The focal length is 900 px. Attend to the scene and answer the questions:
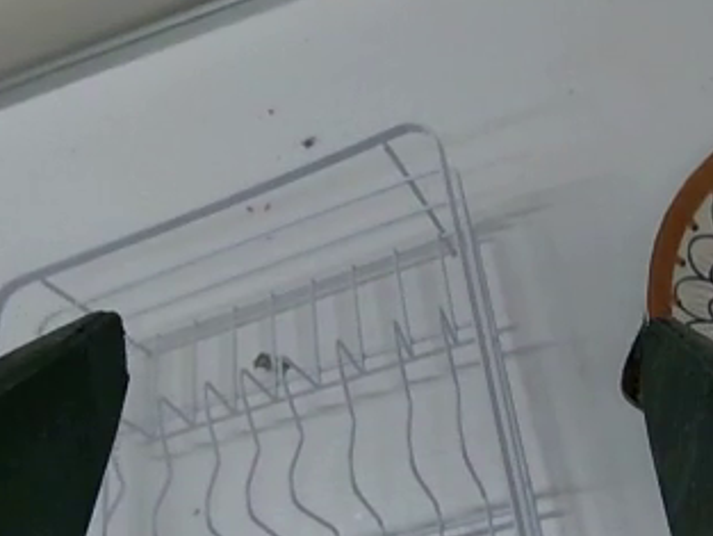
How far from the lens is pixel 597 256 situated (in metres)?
0.52

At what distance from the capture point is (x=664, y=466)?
0.439 ft

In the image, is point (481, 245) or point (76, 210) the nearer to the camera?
point (481, 245)

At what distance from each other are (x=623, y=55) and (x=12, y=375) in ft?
1.71

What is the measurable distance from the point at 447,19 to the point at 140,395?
34.6 cm

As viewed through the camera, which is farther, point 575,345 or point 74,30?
point 74,30

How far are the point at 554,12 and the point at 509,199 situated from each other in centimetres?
14.5

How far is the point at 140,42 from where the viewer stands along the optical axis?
0.80 metres

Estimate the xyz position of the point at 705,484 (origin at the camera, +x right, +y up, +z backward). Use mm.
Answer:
(45, -28, -115)

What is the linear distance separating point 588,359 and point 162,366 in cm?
30.1

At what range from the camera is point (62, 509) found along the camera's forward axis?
12.8cm

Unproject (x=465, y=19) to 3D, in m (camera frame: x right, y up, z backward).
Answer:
(0.079, 0.180, -0.638)

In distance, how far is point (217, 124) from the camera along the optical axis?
28.09 inches

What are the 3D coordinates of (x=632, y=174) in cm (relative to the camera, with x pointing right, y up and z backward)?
(16.7, 5.6, -52.9)

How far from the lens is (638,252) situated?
20.00 inches

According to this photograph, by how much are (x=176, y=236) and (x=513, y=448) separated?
0.32m

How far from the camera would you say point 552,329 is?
20.28 inches

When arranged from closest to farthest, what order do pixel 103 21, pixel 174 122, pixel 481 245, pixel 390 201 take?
pixel 481 245 → pixel 390 201 → pixel 174 122 → pixel 103 21

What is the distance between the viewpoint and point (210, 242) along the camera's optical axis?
0.67 m

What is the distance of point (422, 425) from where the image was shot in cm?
53.0

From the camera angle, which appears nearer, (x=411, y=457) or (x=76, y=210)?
(x=411, y=457)

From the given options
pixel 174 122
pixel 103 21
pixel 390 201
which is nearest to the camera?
pixel 390 201

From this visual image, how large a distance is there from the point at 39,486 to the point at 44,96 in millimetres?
780
